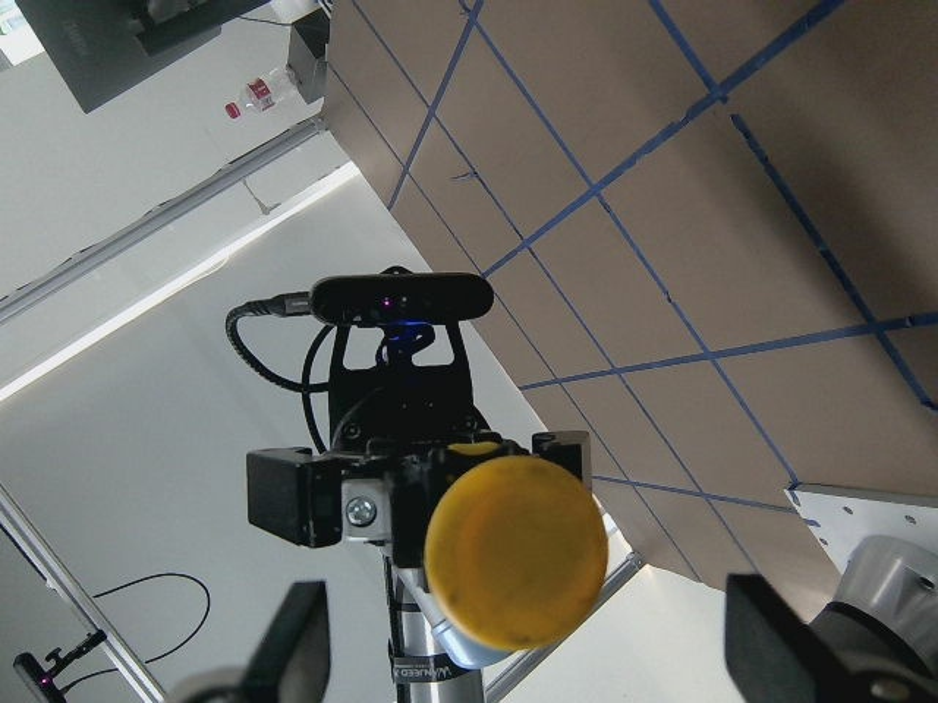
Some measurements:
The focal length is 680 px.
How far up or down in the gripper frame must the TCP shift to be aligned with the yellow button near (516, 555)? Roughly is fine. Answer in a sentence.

Jog 2 cm up.

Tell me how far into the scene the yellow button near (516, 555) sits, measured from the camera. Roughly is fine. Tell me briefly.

Roughly 14 cm from the viewpoint.

